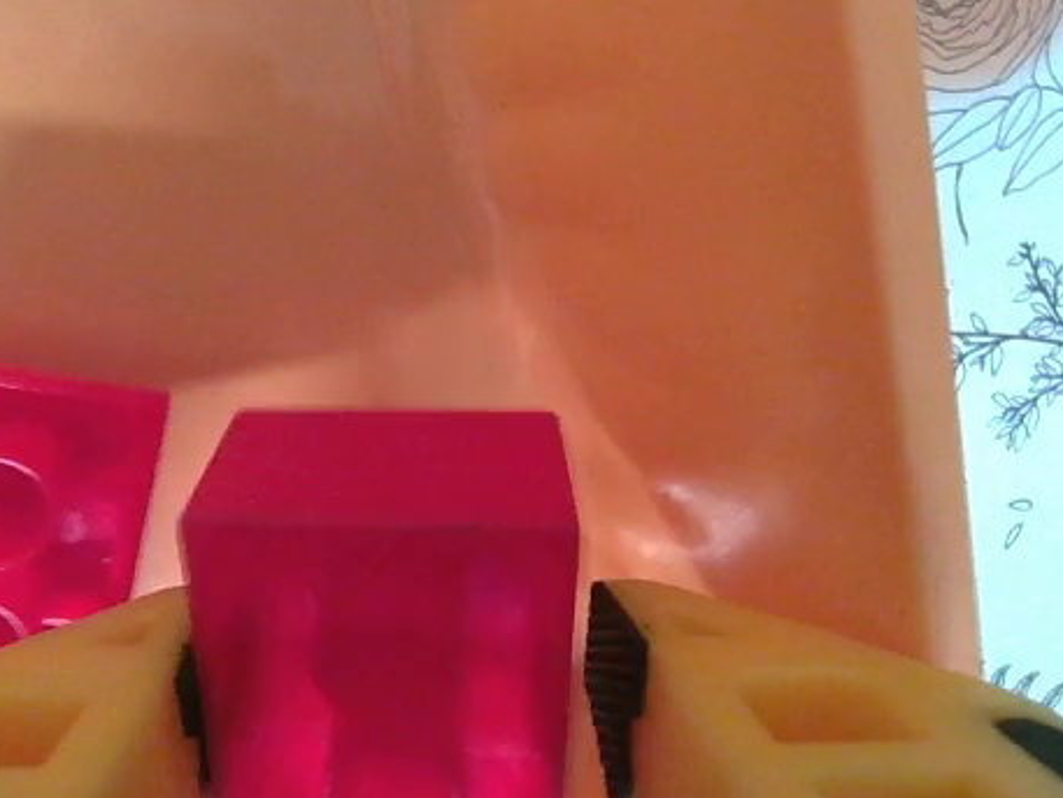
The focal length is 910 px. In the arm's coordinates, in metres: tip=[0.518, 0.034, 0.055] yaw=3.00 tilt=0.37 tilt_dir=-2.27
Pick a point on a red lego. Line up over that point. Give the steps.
Red lego: at (377, 513)
Going straight down, the gripper lands at: (413, 624)
Error right in the image: about -0.007 m
Error up in the image: about 0.019 m
Image right, in the arm's axes = (cos(yaw), sin(yaw)) = (cos(3.00), sin(3.00)) = (-0.990, 0.141)
Image up, in the arm's axes = (-sin(yaw), cos(yaw)) = (-0.141, -0.990)
Move = error right * image right + error up * image up = -0.007 * (-0.990, 0.141) + 0.019 * (-0.141, -0.990) = (0.004, -0.020) m
Goal = tip + move = (0.518, 0.034) + (0.004, -0.020) = (0.522, 0.014) m
Length of the move = sqrt(0.004^2 + (-0.020)^2) = 0.02040 m
Already lined up (within 0.02 m)? 0.02040 >= 0.02, so no
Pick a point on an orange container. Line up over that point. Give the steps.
Orange container: at (629, 70)
Going straight down, the gripper lands at: (413, 624)
Error right in the image: about 0.023 m
Error up in the image: about 0.056 m
Image right, in the arm's axes = (cos(yaw), sin(yaw)) = (cos(3.00), sin(3.00)) = (-0.990, 0.141)
Image up, in the arm's axes = (-sin(yaw), cos(yaw)) = (-0.141, -0.990)
Move = error right * image right + error up * image up = 0.023 * (-0.990, 0.141) + 0.056 * (-0.141, -0.990) = (-0.031, -0.052) m
Goal = tip + move = (0.518, 0.034) + (-0.031, -0.052) = (0.487, -0.018) m
Length of the move = sqrt((-0.031)^2 + (-0.052)^2) = 0.061 m
Already lined up (within 0.02 m)? 0.061 >= 0.02, so no
